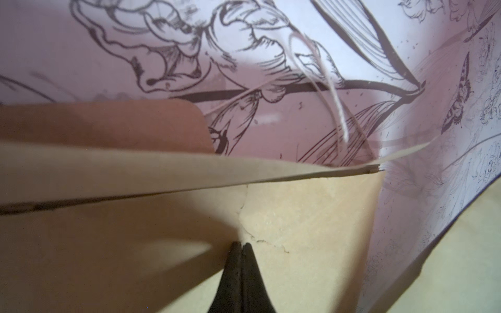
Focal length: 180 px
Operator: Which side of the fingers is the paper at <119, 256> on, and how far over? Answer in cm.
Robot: 4.9 centimetres left
